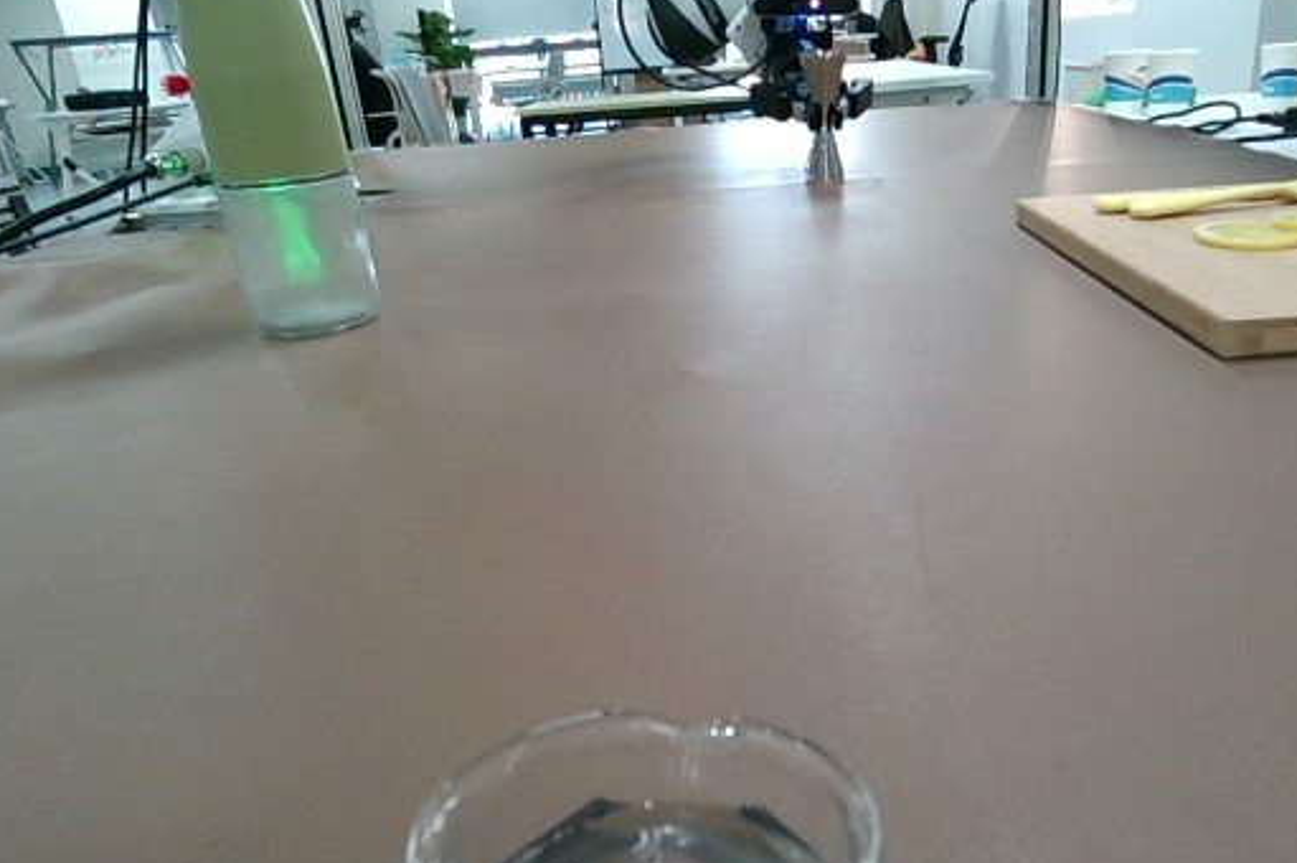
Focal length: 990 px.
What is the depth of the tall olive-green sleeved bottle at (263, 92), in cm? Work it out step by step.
Physical size ≈ 6.4 cm
Opposite edges: (199, 109), (325, 77)
Apparent size = √((325 - 199)² + (109 - 77)²) = 130 px
Distance = focal length · physical size / apparent size = 990 · 6.4 / 130 = 48.7 cm
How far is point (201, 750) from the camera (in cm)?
21.9
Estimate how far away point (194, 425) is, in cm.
42.4
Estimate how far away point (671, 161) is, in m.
1.190
